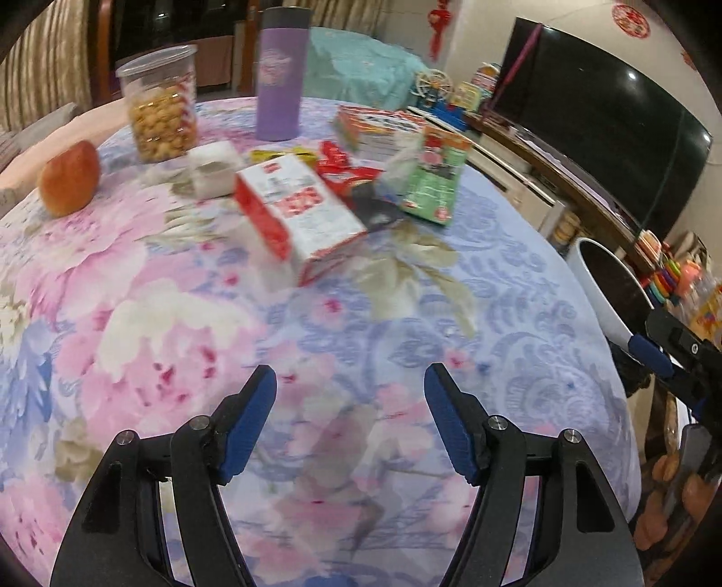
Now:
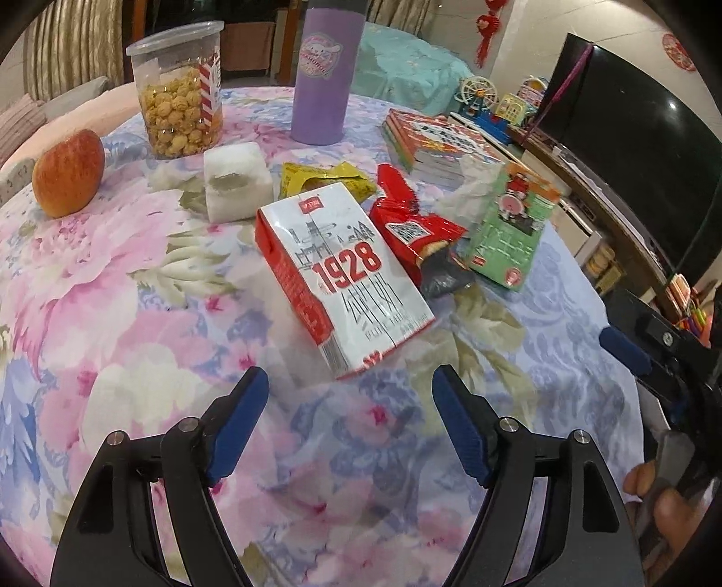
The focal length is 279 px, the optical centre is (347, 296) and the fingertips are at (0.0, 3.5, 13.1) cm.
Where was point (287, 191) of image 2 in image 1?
[255, 163]
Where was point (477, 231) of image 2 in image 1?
[406, 182]
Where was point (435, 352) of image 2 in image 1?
[375, 265]
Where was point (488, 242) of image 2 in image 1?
[416, 189]
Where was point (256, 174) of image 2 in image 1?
[232, 161]
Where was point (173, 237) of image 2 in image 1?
[169, 212]
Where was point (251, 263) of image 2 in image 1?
[232, 221]
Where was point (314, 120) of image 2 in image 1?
[274, 121]
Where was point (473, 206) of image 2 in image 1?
[403, 168]
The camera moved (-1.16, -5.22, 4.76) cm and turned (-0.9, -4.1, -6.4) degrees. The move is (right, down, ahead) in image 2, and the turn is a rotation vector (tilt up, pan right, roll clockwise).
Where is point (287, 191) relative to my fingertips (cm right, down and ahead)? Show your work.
Match in image 1: (255, 163)
Lens distortion: too large to triangulate
Depth ≈ 16.4 cm
Right of the camera ≈ -3.8 cm
Down from the camera ≈ -6.6 cm
From the fingertips = (right, down, depth) - fingertips = (-3.8, -6.6, 16.4) - (0.0, 3.5, 13.1) = (-3.8, -10.1, 3.3) cm
Between the fingers? no
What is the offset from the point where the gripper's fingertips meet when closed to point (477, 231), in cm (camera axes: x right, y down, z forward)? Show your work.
Match in image 1: (406, 182)
Lens distortion: too large to triangulate
Depth ≈ 17.7 cm
Right of the camera ≈ 9.1 cm
Down from the camera ≈ -4.6 cm
From the fingertips = (right, down, depth) - fingertips = (9.1, -4.6, 17.7) - (0.0, 3.5, 13.1) = (9.1, -8.1, 4.6) cm
Between the fingers? no
